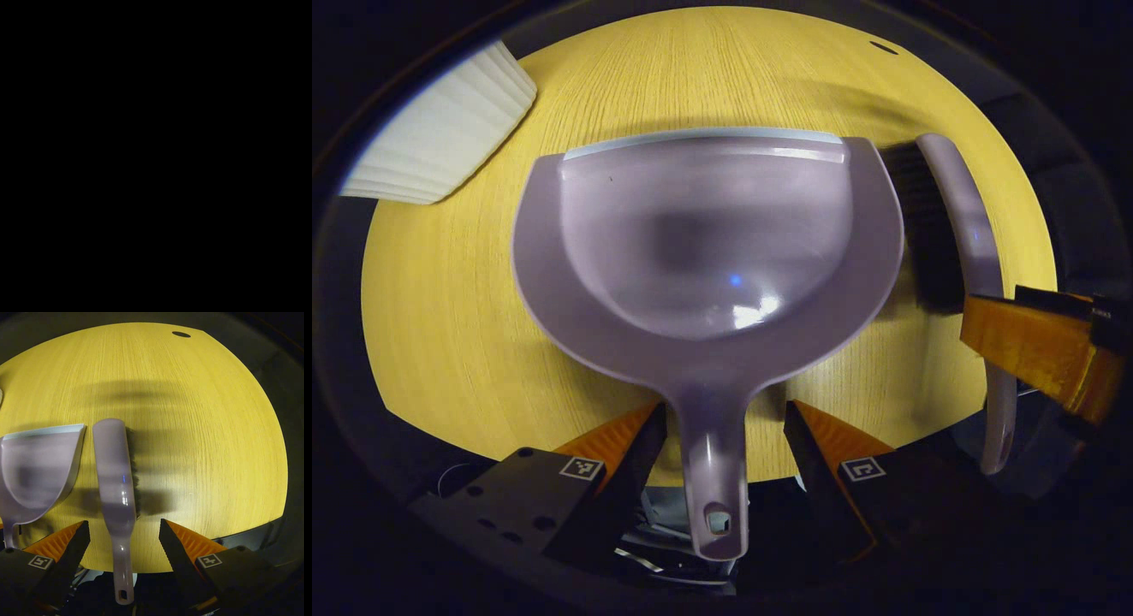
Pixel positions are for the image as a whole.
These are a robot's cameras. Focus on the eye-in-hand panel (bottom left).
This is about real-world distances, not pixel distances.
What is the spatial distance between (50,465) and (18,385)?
28.5 cm

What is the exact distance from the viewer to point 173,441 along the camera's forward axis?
0.202m

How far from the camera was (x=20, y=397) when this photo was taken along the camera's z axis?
0.659ft

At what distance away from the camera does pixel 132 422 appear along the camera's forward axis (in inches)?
7.91

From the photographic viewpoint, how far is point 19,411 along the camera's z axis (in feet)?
0.645

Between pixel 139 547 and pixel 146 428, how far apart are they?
0.188 meters

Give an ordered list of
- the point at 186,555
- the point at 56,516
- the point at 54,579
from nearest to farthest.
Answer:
the point at 54,579, the point at 186,555, the point at 56,516

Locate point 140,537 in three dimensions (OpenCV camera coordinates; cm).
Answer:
(-1.1, 11.3, 18.4)

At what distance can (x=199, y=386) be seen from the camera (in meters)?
0.223

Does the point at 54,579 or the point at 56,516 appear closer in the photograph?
the point at 54,579

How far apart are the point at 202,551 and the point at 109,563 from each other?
16.9cm

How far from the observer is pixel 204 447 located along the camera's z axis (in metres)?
0.205

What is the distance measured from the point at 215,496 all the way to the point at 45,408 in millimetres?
318

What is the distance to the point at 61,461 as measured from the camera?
186 millimetres

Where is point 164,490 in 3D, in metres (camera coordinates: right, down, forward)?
(0.017, 0.039, 0.193)

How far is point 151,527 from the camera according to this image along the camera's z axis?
186mm

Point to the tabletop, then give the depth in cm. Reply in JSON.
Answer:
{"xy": [215, 438], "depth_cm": 20.9}

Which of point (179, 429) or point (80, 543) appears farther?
point (179, 429)
